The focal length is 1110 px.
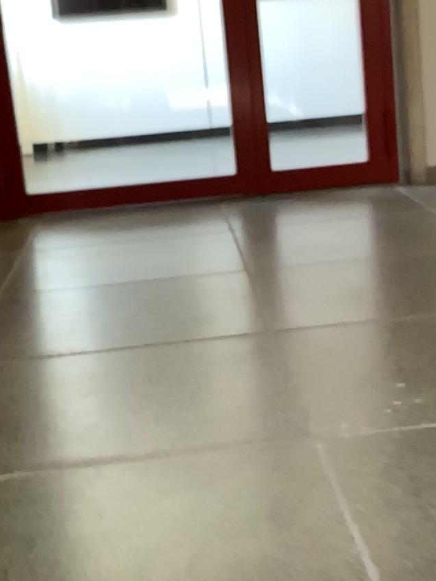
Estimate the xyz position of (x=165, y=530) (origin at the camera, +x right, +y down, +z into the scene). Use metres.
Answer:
(-0.08, 0.35, 1.64)

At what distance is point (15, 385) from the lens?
2.34m

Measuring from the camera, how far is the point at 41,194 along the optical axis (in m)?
4.51

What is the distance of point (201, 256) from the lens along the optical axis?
134 inches

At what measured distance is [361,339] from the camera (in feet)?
7.94

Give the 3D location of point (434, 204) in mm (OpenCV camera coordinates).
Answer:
(765, -303, 3895)

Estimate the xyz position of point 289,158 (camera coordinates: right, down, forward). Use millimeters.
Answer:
(309, -571, 4772)

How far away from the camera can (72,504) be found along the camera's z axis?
1.75 metres

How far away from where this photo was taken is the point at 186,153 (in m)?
4.68

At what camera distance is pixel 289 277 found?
303cm

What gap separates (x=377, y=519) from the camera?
1592 millimetres

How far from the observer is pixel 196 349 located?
8.12 ft
